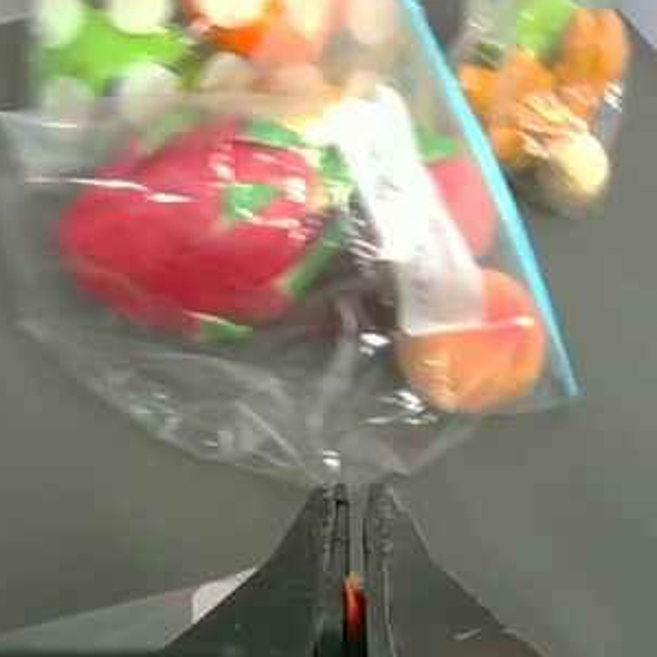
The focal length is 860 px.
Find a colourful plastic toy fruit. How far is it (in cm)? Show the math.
Location: (201, 231)
Edges: (127, 313), (294, 132)
Size in pixels = √((294 - 127)² + (313 - 132)²) = 246 px
Real size ≈ 10.7 cm
Depth = focal length · real size / size in pixels = 860 · 10.7 / 246 = 37.4 cm
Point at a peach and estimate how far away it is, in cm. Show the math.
Location: (484, 368)
Edges: (423, 397), (534, 308)
Size in pixels = √((534 - 423)² + (397 - 308)²) = 142 px
Real size ≈ 6.8 cm
Depth = focal length · real size / size in pixels = 860 · 6.8 / 142 = 41.2 cm
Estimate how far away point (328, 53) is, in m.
0.43
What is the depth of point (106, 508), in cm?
37.3
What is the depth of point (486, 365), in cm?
41.0
